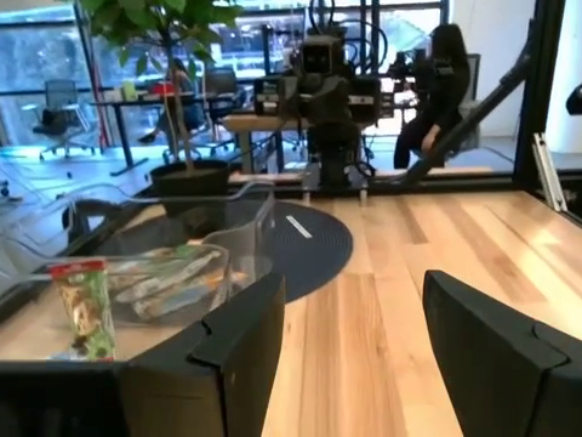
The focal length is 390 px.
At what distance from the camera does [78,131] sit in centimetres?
479.2

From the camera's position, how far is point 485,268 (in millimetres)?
466

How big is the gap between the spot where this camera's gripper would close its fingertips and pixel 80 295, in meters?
0.289

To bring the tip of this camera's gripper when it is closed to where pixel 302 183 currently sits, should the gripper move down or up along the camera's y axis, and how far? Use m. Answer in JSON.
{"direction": "up", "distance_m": 0.088}

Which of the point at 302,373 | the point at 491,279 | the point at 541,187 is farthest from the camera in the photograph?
the point at 541,187

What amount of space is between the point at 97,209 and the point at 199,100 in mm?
3573

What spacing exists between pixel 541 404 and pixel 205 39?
0.604 meters

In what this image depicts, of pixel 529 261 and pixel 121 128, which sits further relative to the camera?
pixel 121 128

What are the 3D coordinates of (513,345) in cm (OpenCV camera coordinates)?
(3.7, 2.1, 6.1)

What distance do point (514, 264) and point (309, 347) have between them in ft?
0.956

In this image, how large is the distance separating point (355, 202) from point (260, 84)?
0.899 feet

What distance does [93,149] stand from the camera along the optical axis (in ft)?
15.839

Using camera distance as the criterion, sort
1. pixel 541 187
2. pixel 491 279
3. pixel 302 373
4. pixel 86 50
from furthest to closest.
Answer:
pixel 86 50
pixel 541 187
pixel 491 279
pixel 302 373

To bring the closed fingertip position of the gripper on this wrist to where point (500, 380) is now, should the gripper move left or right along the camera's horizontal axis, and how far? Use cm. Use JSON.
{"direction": "right", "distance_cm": 1.8}

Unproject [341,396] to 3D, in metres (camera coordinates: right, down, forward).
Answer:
(0.040, 0.139, 0.303)

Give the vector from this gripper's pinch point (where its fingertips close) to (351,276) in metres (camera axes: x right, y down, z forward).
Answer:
(0.056, 0.050, 0.369)

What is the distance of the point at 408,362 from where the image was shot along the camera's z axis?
1.082ft

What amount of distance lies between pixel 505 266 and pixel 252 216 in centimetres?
33.1

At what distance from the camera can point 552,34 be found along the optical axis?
0.633 meters

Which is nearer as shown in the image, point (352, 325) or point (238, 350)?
point (238, 350)

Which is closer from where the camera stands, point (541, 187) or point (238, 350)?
point (238, 350)

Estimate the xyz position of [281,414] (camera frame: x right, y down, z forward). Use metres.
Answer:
(-0.006, 0.147, 0.293)

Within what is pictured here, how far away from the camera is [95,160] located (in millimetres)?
4791

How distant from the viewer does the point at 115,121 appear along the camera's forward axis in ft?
15.343

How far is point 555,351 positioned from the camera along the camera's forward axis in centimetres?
5.8

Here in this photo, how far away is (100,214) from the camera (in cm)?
64.5

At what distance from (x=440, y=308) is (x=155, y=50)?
1.869 ft
